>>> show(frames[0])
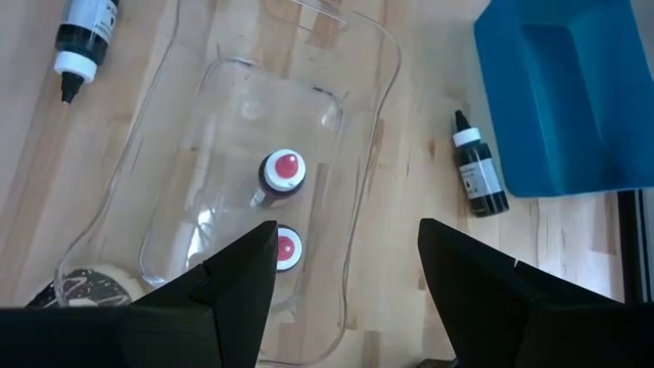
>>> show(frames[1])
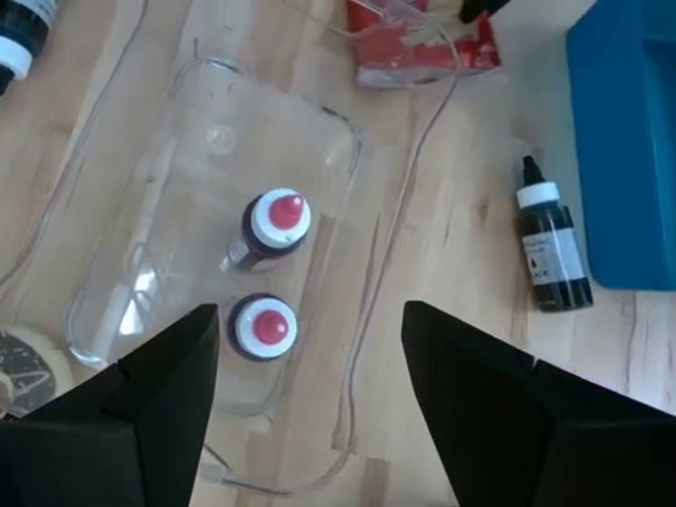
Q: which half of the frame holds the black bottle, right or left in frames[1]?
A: right
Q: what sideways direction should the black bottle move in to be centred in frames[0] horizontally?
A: left
